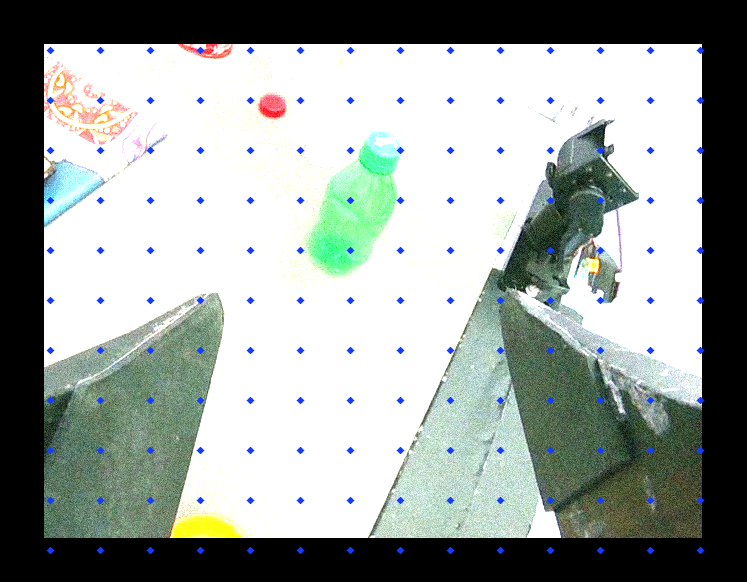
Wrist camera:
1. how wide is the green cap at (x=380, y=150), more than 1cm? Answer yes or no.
Yes.
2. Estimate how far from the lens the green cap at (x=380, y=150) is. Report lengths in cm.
36.0cm.
